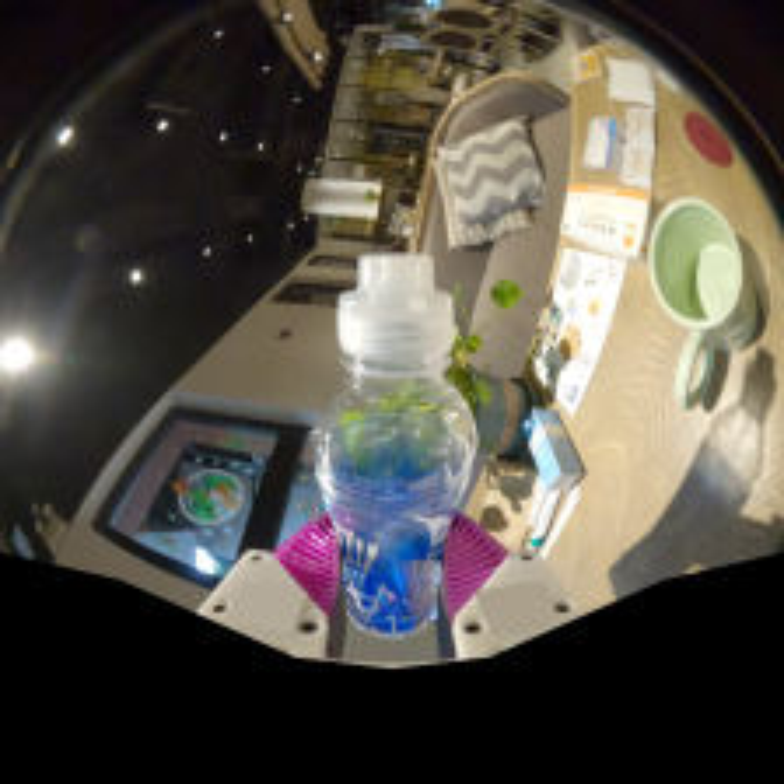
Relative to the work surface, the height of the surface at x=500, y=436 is two inches.
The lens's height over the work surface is eleven inches.
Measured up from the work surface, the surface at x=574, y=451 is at zero inches.
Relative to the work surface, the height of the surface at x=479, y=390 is four inches.
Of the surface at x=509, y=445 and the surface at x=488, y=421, the surface at x=488, y=421 is higher.
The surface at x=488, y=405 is four inches above the work surface.
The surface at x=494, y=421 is three inches above the work surface.
